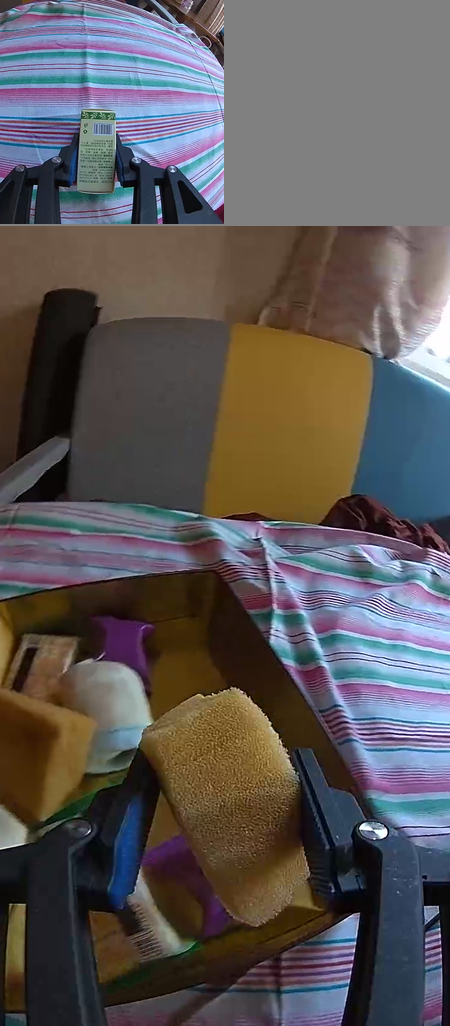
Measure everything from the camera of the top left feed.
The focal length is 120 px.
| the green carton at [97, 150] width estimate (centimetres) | 3 |
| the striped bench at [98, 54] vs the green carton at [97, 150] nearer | green carton |
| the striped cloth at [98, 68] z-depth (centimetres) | 16 |
